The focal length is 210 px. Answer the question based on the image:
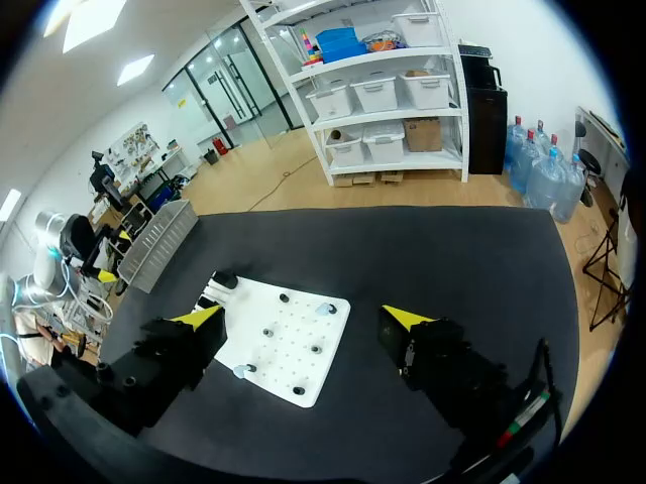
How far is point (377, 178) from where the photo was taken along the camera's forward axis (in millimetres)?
1670

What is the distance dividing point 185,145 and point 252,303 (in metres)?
4.901

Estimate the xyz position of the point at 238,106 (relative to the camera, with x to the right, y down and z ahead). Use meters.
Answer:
(-1.336, -2.420, 3.316)

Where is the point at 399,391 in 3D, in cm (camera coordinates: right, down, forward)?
(10.2, 17.9, 18.0)

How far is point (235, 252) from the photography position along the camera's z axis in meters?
0.459

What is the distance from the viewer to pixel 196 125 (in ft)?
12.251

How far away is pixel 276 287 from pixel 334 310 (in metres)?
0.112

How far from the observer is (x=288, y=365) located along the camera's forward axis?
0.805 feet

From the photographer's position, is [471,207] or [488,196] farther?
[488,196]

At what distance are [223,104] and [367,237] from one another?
4291 millimetres

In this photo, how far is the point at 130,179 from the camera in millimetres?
2769

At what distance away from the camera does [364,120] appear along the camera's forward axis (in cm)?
126.7

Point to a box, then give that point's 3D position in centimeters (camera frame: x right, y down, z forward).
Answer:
[155, 231], at (-61.0, -1.5, 68.8)

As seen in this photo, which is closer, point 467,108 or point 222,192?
point 467,108

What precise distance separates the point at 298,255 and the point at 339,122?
1.283 meters

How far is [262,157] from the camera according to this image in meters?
2.953

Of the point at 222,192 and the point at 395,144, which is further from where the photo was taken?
the point at 222,192

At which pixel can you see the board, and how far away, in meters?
[303,373], 0.231 meters

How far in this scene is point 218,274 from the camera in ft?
1.258
